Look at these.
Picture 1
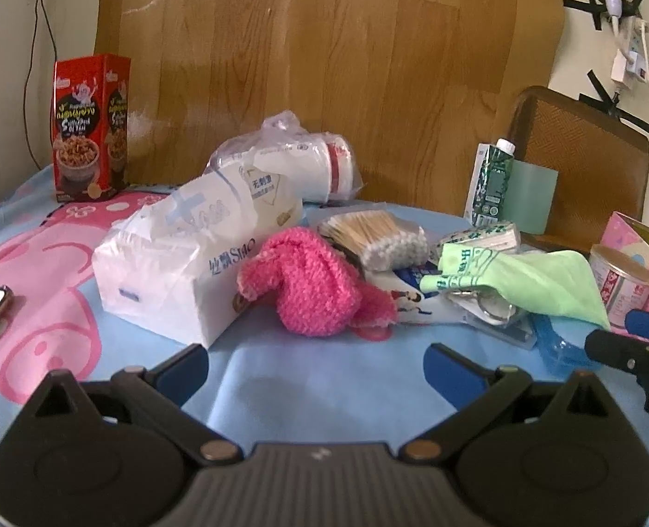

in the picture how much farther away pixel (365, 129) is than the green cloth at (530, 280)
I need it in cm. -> 29.2
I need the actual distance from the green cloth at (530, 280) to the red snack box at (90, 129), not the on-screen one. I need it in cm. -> 44.7
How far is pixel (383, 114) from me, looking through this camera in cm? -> 45.0
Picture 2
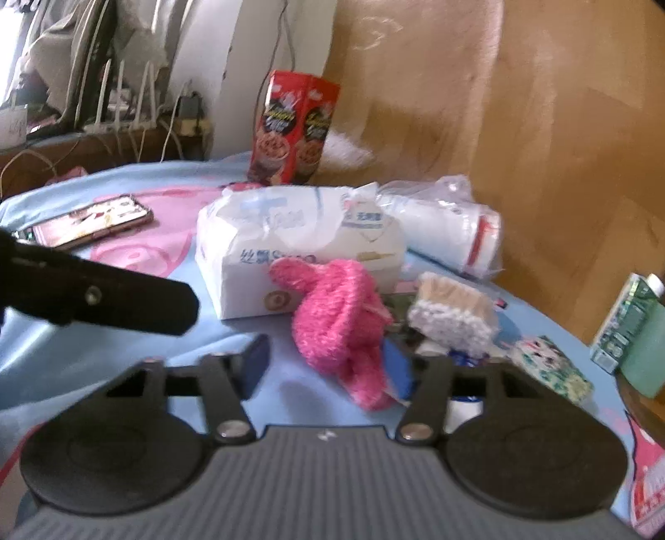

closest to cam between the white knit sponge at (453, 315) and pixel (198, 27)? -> white knit sponge at (453, 315)
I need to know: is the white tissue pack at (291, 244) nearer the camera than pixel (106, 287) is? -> nope
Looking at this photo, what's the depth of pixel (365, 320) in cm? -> 15.4
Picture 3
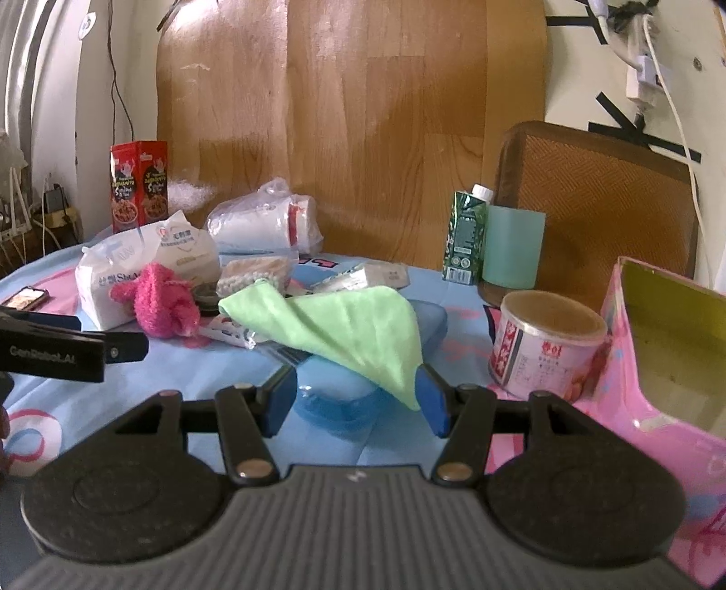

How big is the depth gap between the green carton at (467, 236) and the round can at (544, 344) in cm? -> 22.1
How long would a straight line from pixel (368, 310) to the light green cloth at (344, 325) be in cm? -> 1.7
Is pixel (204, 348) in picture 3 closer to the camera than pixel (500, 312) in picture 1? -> nope
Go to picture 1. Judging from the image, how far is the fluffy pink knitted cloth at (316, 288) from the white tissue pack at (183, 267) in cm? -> 6.8
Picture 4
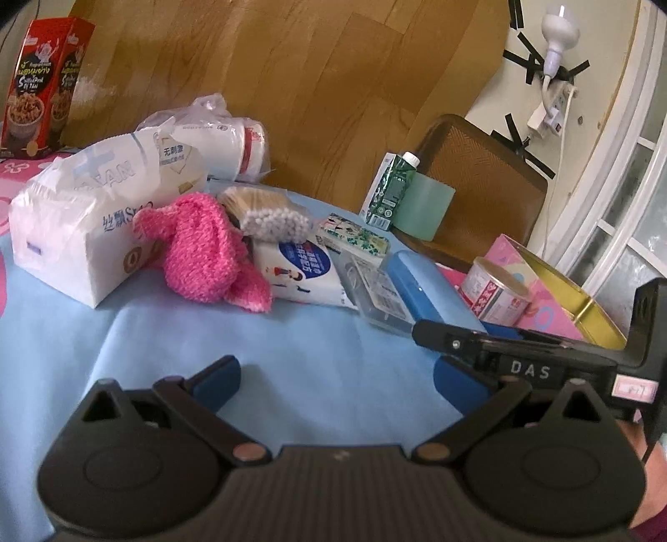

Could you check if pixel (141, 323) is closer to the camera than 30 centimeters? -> yep
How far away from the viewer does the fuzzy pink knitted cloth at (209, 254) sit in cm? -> 15.0
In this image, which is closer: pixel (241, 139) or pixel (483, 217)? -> pixel (241, 139)
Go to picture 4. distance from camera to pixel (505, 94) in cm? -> 44.1
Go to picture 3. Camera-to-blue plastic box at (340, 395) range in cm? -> 16.0
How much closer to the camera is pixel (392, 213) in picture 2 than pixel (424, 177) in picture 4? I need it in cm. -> 9.0
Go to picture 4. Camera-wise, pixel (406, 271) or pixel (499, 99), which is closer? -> pixel (406, 271)
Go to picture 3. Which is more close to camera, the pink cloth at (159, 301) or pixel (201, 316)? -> pink cloth at (159, 301)
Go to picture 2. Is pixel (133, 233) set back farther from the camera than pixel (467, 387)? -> yep
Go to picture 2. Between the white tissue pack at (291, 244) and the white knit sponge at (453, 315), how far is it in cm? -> 10.9
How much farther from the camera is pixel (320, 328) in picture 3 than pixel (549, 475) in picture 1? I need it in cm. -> 13.8
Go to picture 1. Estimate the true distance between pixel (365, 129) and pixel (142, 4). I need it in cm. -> 41.2
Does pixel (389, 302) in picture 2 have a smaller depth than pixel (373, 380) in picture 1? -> nope
